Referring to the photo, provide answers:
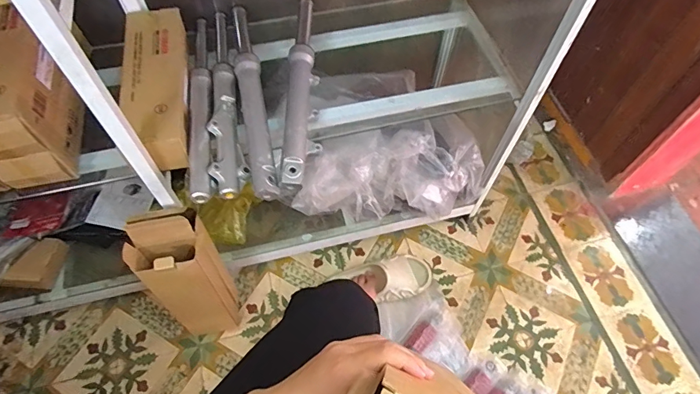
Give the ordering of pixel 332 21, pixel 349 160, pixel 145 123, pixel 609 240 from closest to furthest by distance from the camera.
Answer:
pixel 145 123 → pixel 349 160 → pixel 332 21 → pixel 609 240

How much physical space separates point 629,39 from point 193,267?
46.00 inches

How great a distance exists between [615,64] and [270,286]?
109.3cm

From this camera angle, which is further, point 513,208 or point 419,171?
point 513,208

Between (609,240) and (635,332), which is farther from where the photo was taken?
(609,240)

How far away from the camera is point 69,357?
3.465ft

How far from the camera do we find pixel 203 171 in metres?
0.736

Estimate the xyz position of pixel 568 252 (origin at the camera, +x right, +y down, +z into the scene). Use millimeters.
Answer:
(617, 156, 1211)

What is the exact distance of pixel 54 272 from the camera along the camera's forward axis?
1.036 metres

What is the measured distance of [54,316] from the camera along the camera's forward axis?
1099 mm

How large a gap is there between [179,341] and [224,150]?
58.8cm

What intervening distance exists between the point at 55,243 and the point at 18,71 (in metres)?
0.504

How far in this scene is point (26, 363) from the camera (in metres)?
1.047

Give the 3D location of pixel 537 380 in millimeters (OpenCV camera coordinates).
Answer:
(443, 434, 1014)

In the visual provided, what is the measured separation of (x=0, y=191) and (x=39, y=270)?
0.354 metres

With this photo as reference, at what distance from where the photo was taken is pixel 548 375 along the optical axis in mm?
1047

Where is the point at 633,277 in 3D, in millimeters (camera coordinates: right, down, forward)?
(765, 217, 1159)

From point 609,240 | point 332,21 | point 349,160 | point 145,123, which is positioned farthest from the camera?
point 609,240

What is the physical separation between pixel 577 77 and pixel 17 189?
1402mm

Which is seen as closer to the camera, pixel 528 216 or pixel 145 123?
pixel 145 123

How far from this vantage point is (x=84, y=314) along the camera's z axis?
1109mm

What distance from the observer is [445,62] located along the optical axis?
3.875 ft

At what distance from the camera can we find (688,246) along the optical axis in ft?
3.931
